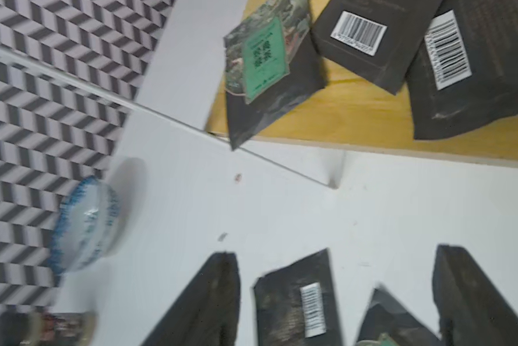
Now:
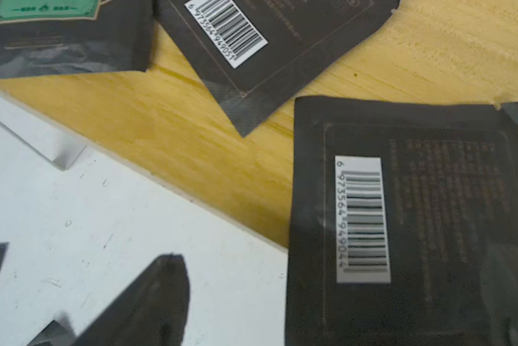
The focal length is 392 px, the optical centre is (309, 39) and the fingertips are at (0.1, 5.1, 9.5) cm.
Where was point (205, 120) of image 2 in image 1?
[370, 98]
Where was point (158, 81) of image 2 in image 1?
[335, 90]
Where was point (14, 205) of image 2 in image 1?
[321, 222]
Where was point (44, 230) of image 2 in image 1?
[344, 232]
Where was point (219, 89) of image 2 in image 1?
[369, 74]
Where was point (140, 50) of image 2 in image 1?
[318, 77]
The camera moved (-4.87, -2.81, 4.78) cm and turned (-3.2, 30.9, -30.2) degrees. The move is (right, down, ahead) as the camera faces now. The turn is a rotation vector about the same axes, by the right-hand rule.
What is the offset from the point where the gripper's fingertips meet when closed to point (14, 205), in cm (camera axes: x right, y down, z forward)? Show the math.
Match in image 1: (321, 222)
Lens distortion: small, but non-square pixels can throw off triangulation
Depth ≈ 26.3 cm
Right of the camera ≈ -20.0 cm
Down from the camera ≈ 10.4 cm
Offset = (right, down, depth) − fingertips = (-20.0, 10.4, 26.3) − (0.1, 5.1, 9.5) = (-20.1, 5.3, 16.8) cm
Between the fingers? no
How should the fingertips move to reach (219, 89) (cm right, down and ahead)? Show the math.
Match in image 1: (369, 74)
Lens distortion: small
Without the rotation = (369, 74) rotated by (3.2, -30.9, 30.2) degrees = (137, 23)
Disparity in x = 137 − 219 = -82 px
Pixels from centre = 137 − 309 = -172 px
Depth = (focal length × move right − pixels from centre × move ahead) ÷ disparity = (392 × (-4.87) − (-172) × 4.78) ÷ (-82) = (-1909.04 − (-822.16)) ÷ (-82) = -1086.88 ÷ (-82) = 13.3 cm
Right of the camera = (x − centre x) × depth ÷ focal length = (219 − 309) × 13.3 ÷ 392 = -3.1 cm
Down from the camera = (y − centre y) × depth ÷ focal length = (89 − 39) × 13.3 ÷ 392 = 1.7 cm
Offset = (right, down, depth) − fingertips = (-3.1, 1.7, 13.3) − (0.1, 5.1, 9.5) = (-3.2, -3.4, 3.8) cm
Between the fingers? no
